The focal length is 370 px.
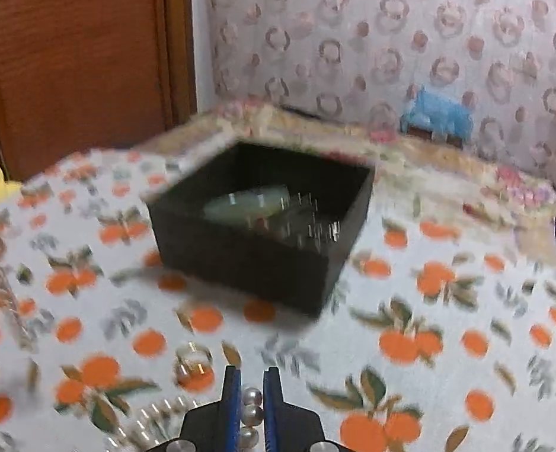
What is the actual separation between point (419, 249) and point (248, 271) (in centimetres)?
15.2

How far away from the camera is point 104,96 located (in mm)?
1043

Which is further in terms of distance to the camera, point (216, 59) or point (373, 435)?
point (216, 59)

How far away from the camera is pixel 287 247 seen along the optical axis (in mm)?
205

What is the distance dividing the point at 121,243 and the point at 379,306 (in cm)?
21.2

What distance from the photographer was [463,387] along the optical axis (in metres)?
0.184

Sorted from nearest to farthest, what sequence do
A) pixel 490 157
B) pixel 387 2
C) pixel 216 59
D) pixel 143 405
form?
pixel 143 405
pixel 387 2
pixel 490 157
pixel 216 59

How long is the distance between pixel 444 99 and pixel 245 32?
47.83 inches

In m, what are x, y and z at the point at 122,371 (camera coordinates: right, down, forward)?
(-0.091, 0.083, 0.188)

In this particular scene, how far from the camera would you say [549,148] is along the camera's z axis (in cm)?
156.5

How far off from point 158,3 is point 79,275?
1.247m

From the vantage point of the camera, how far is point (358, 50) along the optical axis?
1.851 m

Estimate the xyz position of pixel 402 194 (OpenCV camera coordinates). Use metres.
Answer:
(0.350, -0.098, 0.988)

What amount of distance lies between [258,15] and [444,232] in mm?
2081

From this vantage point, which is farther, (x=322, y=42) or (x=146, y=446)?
(x=322, y=42)

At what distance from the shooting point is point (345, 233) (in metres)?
0.225

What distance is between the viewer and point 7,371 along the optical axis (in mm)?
176

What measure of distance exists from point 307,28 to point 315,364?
2091 millimetres

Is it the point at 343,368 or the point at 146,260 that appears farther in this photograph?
the point at 146,260

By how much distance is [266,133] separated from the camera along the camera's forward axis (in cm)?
132.1

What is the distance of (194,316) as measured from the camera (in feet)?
0.742

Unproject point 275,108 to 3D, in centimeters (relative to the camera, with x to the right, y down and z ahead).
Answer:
(-0.6, -49.2, 147.3)

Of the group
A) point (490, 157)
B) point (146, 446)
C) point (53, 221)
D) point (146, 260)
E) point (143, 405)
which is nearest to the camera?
point (146, 446)
